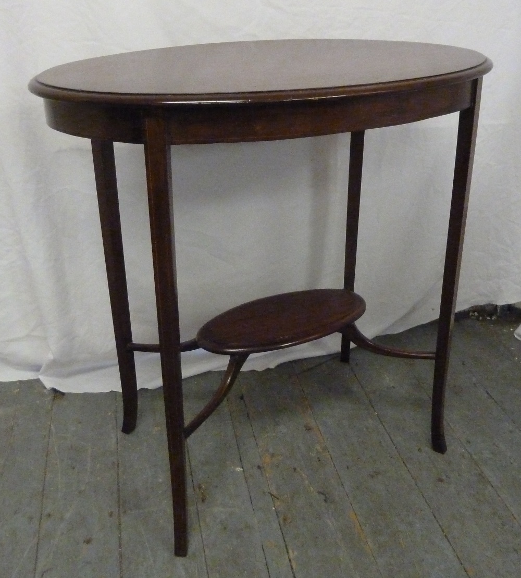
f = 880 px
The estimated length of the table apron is 0.6 metres.
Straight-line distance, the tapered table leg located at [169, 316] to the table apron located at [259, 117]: 0.3 metres.
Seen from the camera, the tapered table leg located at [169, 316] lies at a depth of 1.4 metres.
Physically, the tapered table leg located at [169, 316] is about 0.7 metres in length.
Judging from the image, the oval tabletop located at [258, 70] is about 0.7 metres long.
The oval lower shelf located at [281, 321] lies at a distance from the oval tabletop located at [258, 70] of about 0.5 metres.
